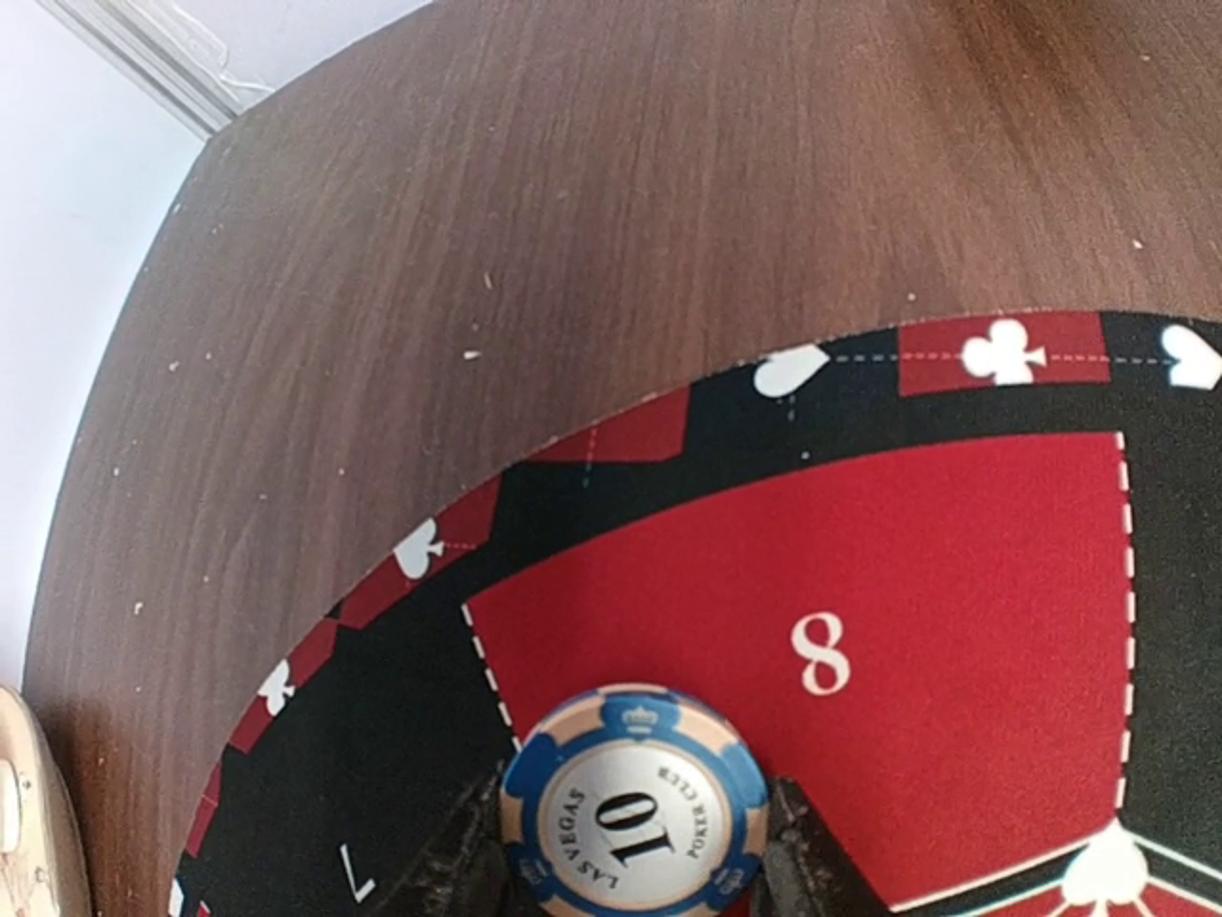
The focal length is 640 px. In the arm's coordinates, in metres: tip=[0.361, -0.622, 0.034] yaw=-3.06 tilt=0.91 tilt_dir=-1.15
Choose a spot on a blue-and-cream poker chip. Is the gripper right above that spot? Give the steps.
Blue-and-cream poker chip: pixel (634, 793)
Spot straight below the gripper: (635, 810)
Error right in the picture ≈ 0.005 m
Error up in the picture ≈ 0.004 m
Picture right, in the arm's axes = (cos(yaw), sin(yaw)) = (cos(-3.06), sin(-3.06)) = (-0.997, -0.082)
Picture up, in the arm's axes = (-sin(yaw), cos(yaw)) = (0.082, -0.997)
Move = error right · picture right + error up · picture up = 0.005 · (-0.997, -0.082) + 0.004 · (0.082, -0.997) = (-0.005, -0.004) m
Target = tip + move = (0.361, -0.622) + (-0.005, -0.004) = (0.356, -0.626) m
Length of the move = √((-0.005)² + (-0.004)²) = 0.006 m
Lined up (within 0.02 m)? 0.006 < 0.02, so yes
